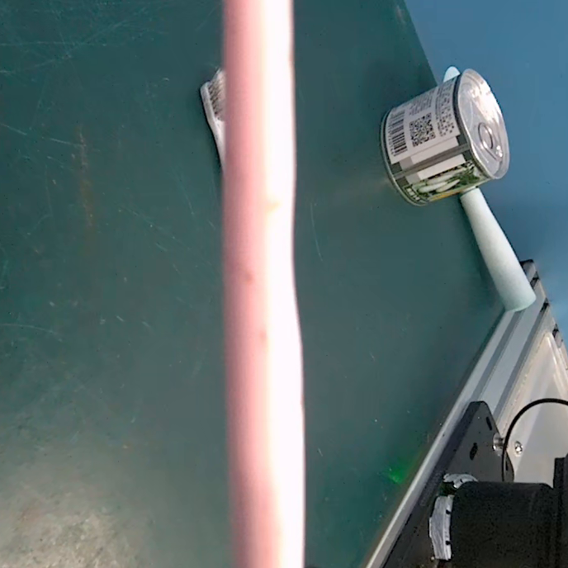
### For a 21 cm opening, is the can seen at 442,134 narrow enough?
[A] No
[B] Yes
[B] Yes

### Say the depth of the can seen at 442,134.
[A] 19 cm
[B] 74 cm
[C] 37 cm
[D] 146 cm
[C] 37 cm

